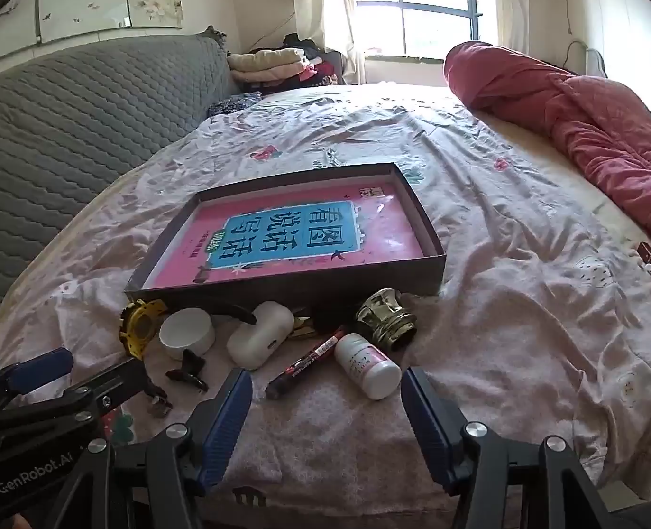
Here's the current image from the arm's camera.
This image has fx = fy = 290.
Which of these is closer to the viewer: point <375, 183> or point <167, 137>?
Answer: Point <375, 183>
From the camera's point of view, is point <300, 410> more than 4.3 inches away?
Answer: Yep
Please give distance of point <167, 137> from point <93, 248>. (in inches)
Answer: 31.5 inches
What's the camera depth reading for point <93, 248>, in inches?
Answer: 15.0 inches
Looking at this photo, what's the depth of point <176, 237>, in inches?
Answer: 13.7 inches
